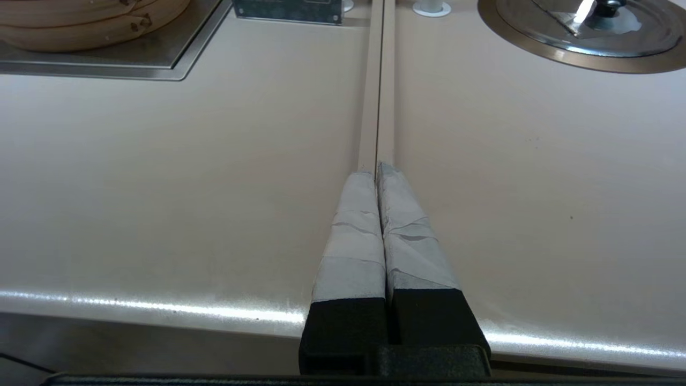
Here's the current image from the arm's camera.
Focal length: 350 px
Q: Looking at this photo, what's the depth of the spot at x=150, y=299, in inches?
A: 9.3
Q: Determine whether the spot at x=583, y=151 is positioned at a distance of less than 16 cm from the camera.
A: No.
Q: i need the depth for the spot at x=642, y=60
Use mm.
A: 428
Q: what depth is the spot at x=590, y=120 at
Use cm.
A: 36.3
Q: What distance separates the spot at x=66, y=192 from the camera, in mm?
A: 301
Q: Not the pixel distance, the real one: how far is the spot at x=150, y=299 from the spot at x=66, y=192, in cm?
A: 14.7
